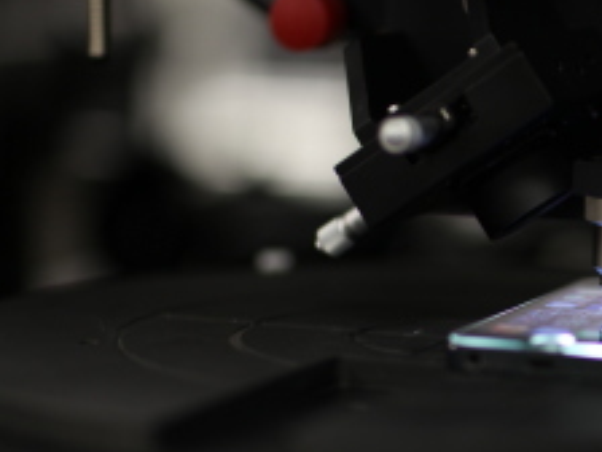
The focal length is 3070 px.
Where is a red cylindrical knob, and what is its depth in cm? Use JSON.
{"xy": [307, 17], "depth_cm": 123.3}
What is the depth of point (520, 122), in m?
1.107
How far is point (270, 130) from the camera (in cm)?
149.7
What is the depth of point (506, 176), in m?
1.155
